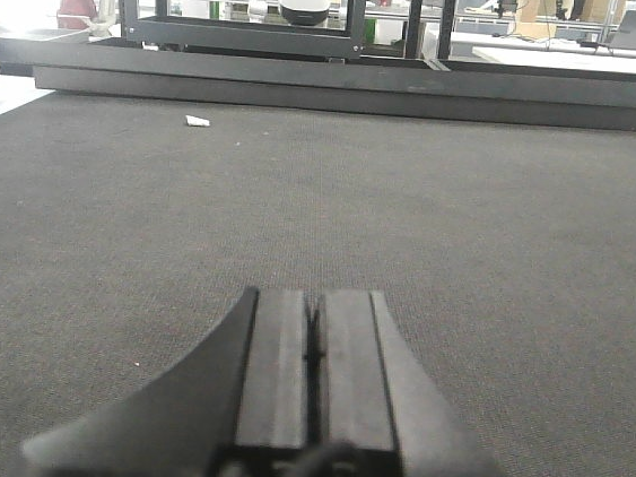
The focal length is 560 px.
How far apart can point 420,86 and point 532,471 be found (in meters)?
0.731

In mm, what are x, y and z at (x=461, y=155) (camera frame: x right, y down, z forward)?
(193, -112, 754)

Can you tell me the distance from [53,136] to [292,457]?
721 mm

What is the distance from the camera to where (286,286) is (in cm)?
41.0

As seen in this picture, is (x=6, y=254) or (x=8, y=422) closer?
(x=8, y=422)

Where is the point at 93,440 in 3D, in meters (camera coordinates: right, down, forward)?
(-0.027, 0.024, 0.067)

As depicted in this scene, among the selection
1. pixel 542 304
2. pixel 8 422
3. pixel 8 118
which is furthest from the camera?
pixel 8 118

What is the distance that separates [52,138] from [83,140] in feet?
0.121

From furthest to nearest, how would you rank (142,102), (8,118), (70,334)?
1. (142,102)
2. (8,118)
3. (70,334)

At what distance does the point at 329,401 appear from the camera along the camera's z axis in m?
0.083

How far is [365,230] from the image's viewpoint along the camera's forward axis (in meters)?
0.510

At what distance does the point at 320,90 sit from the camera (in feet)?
2.995

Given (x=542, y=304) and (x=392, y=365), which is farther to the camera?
(x=542, y=304)

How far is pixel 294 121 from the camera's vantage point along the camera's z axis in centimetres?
84.2

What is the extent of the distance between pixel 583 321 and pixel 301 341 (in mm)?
364

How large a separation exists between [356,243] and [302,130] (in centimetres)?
36.4

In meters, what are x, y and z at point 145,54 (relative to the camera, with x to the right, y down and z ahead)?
(-0.283, -0.301, 0.894)

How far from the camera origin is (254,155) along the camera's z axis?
68.3cm

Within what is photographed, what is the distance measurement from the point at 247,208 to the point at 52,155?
26.4cm

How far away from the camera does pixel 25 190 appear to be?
0.530 meters

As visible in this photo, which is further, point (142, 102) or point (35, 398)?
point (142, 102)

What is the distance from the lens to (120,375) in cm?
30.9

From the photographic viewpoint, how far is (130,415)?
73 millimetres
